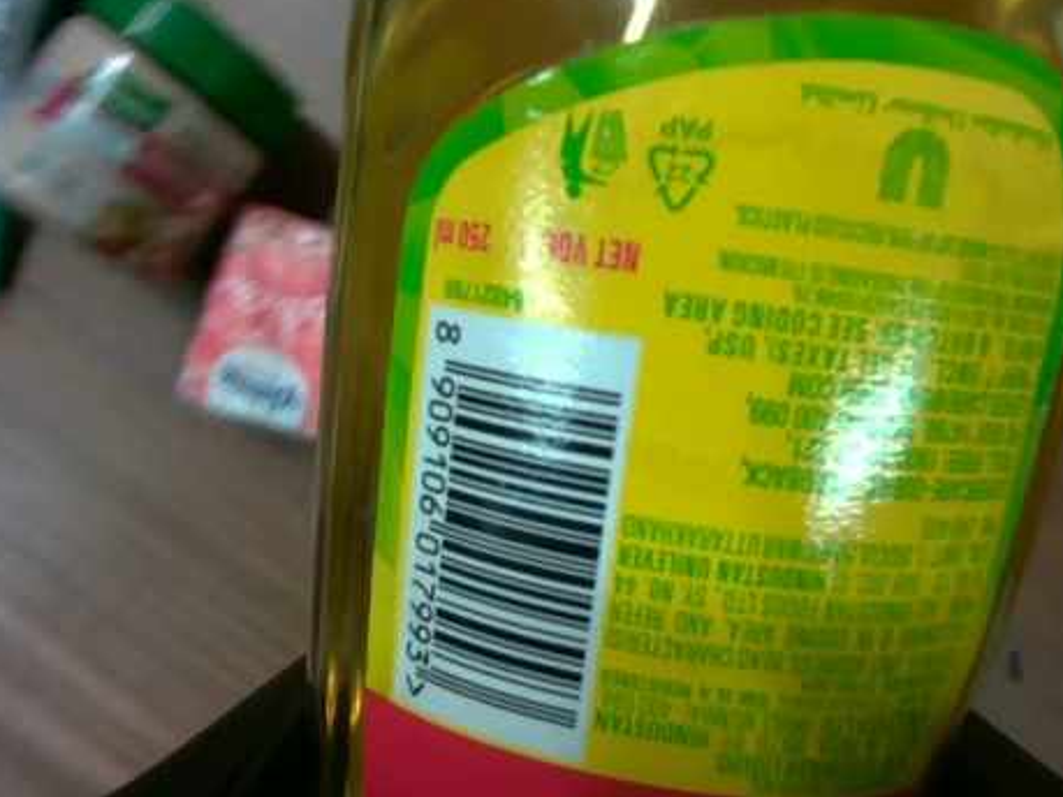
the white barcode label size along longest axis (cm)	3.2
